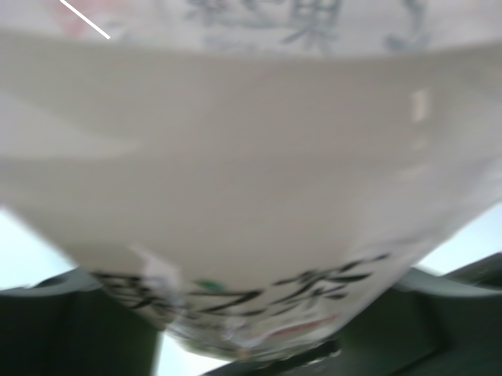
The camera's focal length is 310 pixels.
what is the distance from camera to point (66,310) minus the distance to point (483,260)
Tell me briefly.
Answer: I'd say -24.8 centimetres.
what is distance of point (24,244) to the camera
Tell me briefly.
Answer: Roughly 40.8 centimetres from the viewpoint.
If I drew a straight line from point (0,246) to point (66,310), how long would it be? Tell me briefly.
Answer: approx 51.3 centimetres
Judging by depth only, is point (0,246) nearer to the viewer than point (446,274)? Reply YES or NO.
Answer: NO.
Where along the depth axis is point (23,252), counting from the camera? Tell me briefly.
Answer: I'd estimate 41.2 centimetres.
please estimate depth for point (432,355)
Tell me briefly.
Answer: Approximately 2.9 centimetres.
